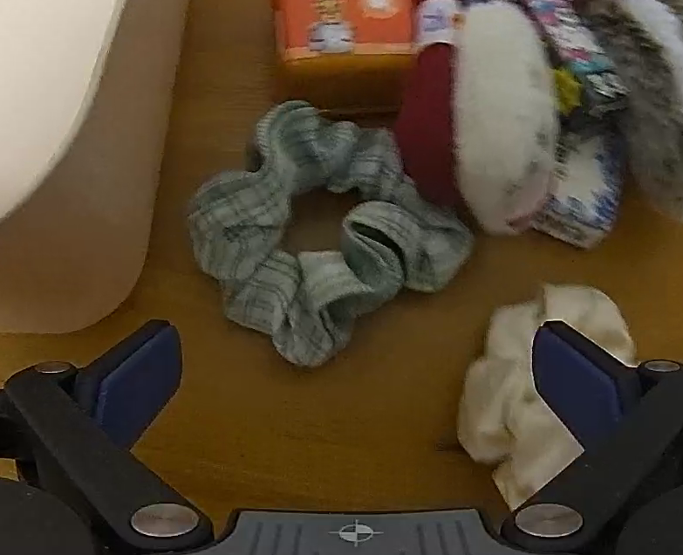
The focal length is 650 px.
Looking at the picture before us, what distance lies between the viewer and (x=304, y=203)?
9.50 inches

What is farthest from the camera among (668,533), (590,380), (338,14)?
(338,14)

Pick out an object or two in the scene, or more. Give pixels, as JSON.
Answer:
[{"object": "counter", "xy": [665, 265]}]

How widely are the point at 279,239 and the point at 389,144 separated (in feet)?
0.171

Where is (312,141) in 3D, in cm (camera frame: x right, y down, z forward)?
(-1.0, -4.8, 23.1)

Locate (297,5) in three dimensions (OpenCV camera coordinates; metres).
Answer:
(-0.017, -0.098, 0.221)

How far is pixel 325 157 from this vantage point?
0.229 m

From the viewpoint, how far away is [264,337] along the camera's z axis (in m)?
0.234

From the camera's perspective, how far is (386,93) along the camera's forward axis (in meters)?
0.239

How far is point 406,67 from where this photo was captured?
22.3cm

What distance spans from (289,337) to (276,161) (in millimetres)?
62

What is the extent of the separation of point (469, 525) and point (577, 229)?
189 millimetres

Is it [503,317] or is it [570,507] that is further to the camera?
[503,317]

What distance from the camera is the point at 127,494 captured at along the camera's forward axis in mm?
70

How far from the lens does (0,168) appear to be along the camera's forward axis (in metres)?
0.226

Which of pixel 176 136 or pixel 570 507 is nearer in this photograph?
pixel 570 507

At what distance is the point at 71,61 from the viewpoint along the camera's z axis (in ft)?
0.780
